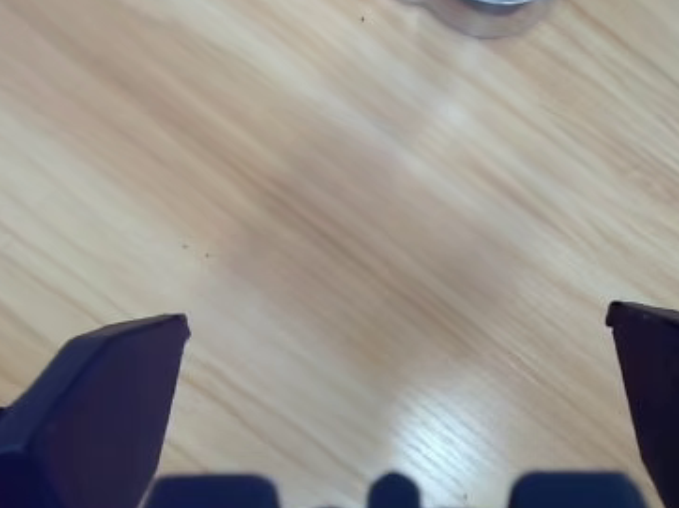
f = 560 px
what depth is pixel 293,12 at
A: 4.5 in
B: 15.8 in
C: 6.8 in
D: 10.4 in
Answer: D
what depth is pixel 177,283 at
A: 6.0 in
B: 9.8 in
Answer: B
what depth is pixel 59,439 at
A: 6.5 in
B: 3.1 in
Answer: B
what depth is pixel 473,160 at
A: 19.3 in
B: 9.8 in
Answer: B
